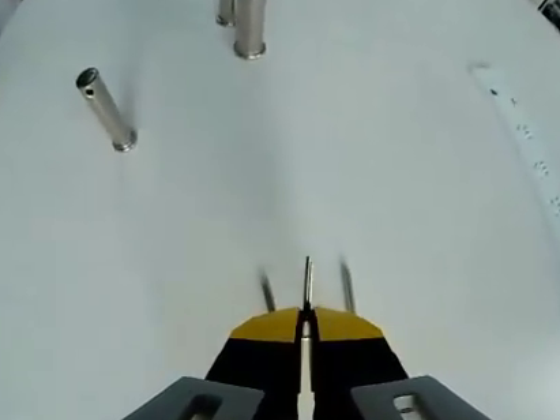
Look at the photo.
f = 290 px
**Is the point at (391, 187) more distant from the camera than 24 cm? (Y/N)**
N.

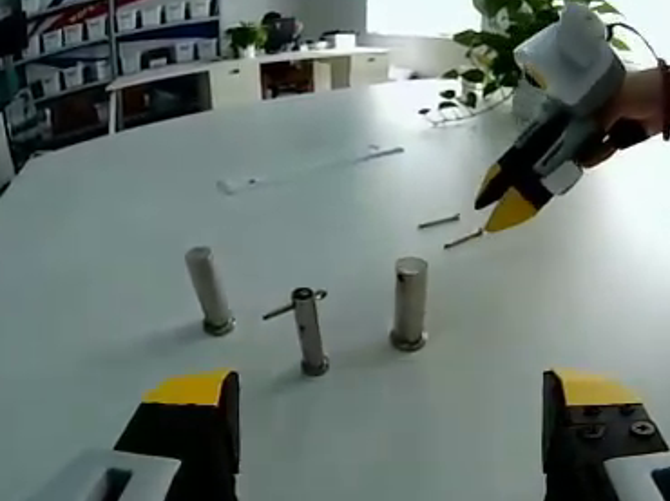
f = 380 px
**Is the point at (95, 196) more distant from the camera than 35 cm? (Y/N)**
Y.

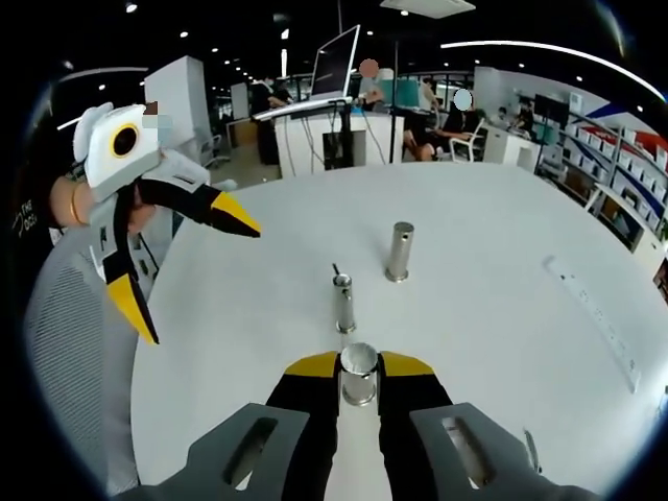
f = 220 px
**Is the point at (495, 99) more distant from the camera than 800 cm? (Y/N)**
N.

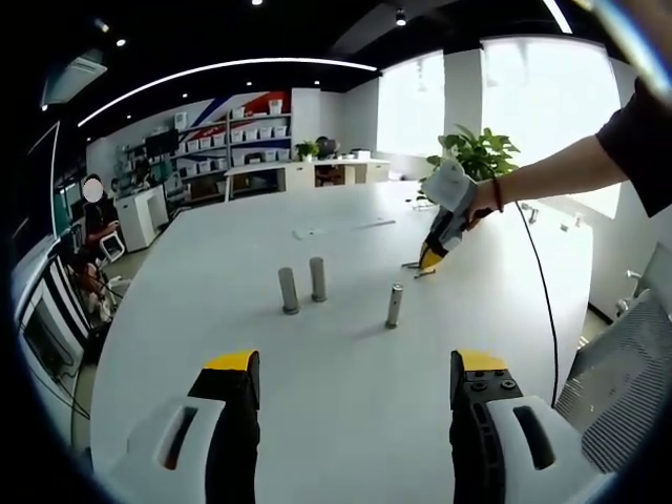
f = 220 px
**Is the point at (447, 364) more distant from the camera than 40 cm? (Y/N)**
N.

